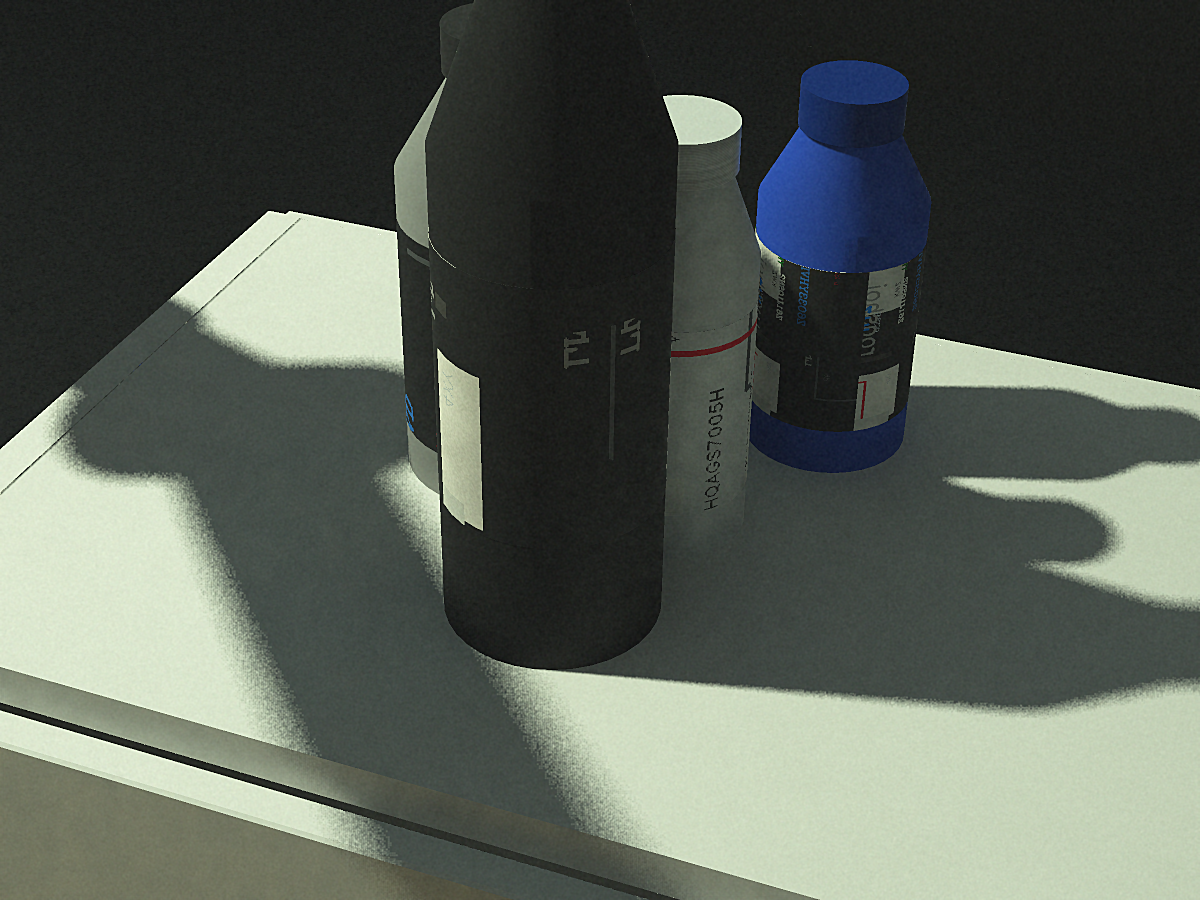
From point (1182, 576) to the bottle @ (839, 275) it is 5 in.
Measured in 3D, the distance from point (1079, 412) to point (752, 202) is 101 in.
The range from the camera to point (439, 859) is 19 in.
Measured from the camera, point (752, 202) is 124 in away.
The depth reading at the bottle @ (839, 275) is 22 in.
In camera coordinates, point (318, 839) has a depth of 19 in.
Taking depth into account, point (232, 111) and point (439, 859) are 121 in apart.
